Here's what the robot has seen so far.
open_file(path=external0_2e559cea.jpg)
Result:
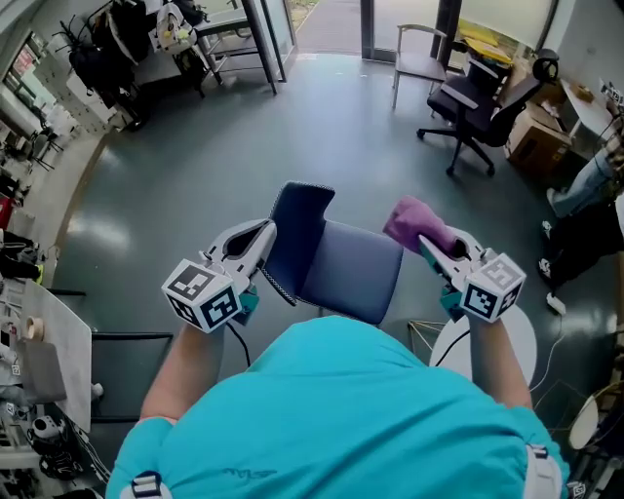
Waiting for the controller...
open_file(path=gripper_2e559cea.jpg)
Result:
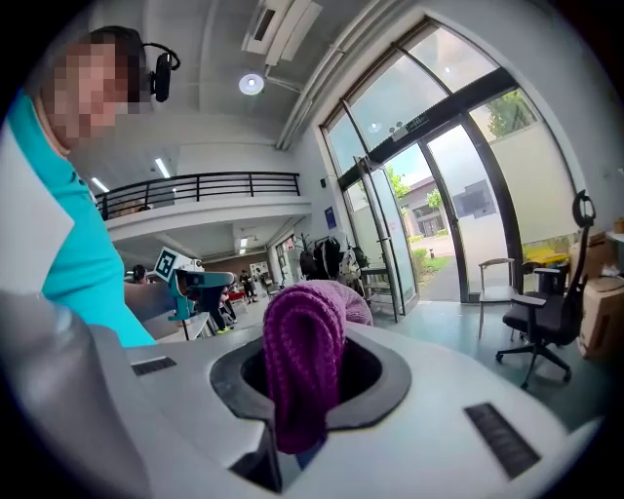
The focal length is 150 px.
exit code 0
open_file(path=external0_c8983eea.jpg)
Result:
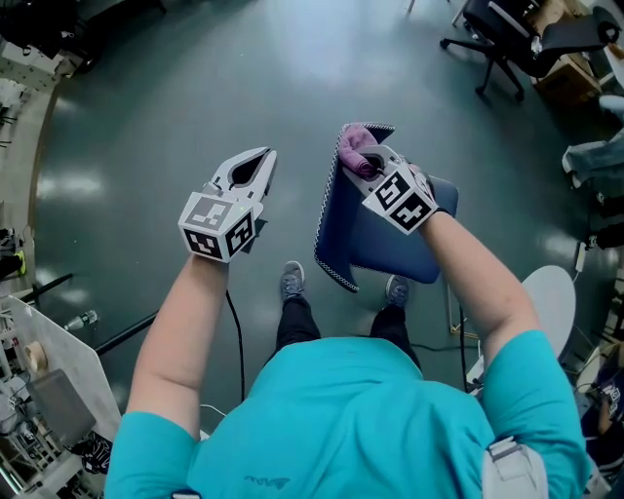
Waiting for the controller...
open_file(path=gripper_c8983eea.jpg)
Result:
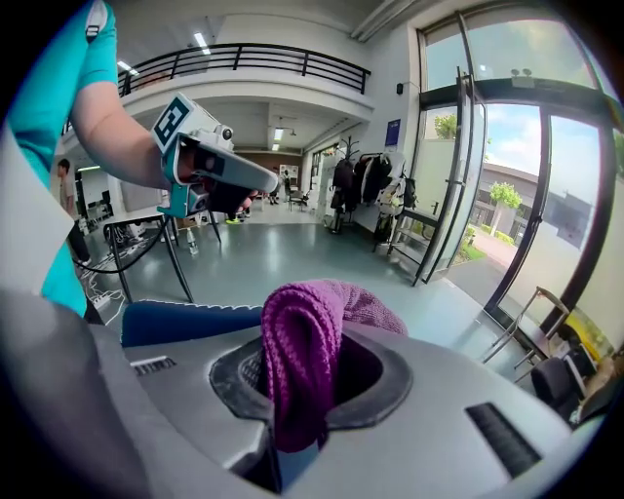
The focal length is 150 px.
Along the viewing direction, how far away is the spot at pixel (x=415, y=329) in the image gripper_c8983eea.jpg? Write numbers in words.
Ninety-six centimetres.
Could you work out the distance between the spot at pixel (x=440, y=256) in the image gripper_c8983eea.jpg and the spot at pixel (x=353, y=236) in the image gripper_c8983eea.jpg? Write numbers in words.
One hundred sixty-six centimetres.
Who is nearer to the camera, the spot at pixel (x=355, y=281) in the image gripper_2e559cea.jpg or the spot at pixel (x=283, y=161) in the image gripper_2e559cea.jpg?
The spot at pixel (x=355, y=281) in the image gripper_2e559cea.jpg.
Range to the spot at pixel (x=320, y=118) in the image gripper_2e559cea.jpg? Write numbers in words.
Two hundred ninety centimetres.
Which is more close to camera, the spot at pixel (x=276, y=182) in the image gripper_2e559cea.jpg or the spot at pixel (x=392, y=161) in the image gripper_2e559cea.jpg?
The spot at pixel (x=392, y=161) in the image gripper_2e559cea.jpg.
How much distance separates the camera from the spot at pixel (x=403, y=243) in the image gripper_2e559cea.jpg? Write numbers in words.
Two hundred eleven centimetres.
